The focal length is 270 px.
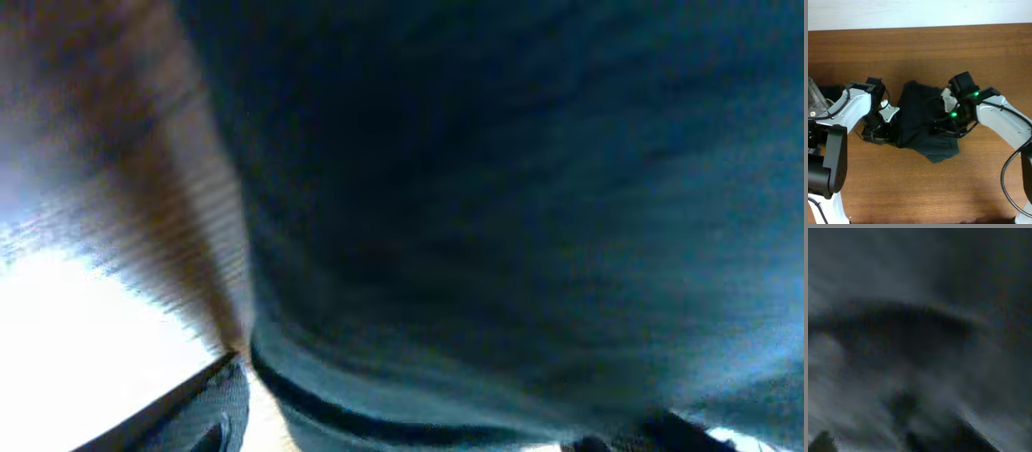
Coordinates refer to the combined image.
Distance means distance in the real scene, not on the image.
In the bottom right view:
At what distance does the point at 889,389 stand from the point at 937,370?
0.084 feet

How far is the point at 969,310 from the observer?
92mm

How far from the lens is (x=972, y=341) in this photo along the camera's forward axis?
97 millimetres

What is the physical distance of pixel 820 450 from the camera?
7.1 cm

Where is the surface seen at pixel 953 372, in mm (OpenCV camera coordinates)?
(12, 12, 105)

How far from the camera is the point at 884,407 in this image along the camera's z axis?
12.5 cm

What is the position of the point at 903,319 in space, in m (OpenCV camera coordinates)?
(-0.007, -0.008, 0.105)

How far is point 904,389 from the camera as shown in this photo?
0.117 metres

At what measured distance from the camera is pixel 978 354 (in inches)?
3.86

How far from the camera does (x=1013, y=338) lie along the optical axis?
8.9 centimetres

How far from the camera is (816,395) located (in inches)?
5.55

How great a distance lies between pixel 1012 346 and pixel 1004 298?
16 mm

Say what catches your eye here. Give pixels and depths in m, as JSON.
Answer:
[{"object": "cloth", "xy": [978, 320], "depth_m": 0.092}]
